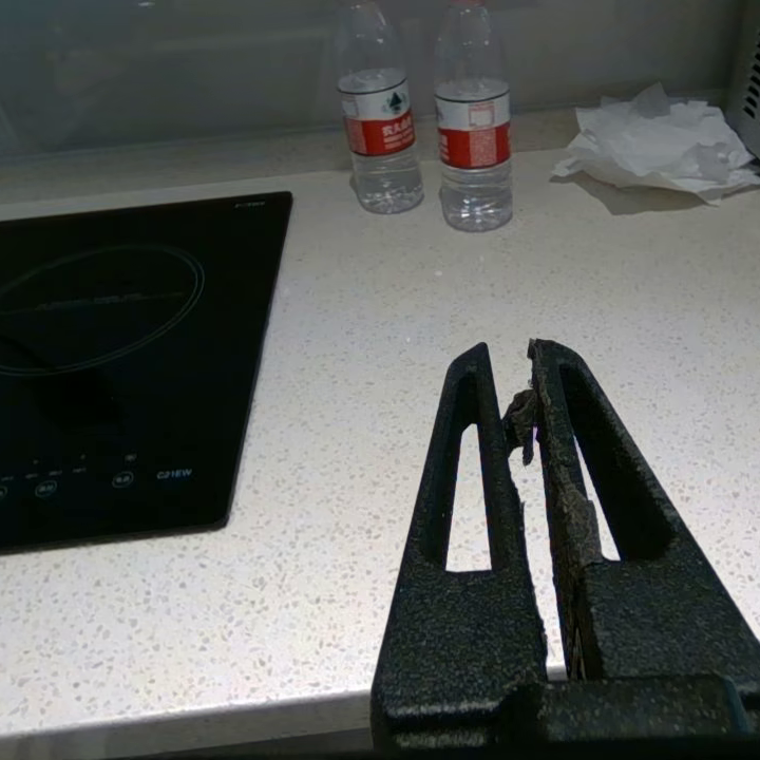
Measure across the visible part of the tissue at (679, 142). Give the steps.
Real span ≈ 17.6 cm
Edge pixels: (579, 125), (752, 155)
Span in the image = sqrt((752 - 579)^2 + (155 - 125)^2) = 176 px
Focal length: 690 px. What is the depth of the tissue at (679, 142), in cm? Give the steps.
Depth = focal length * real span / span in the image = 690 * 17.6 / 176 = 69.0 cm
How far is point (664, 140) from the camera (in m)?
0.685
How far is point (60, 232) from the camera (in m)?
0.676
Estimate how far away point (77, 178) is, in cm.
73.9
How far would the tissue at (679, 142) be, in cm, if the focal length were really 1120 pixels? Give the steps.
Depth = focal length * real span / span in the image = 1120 * 17.6 / 176 = 112.0 cm
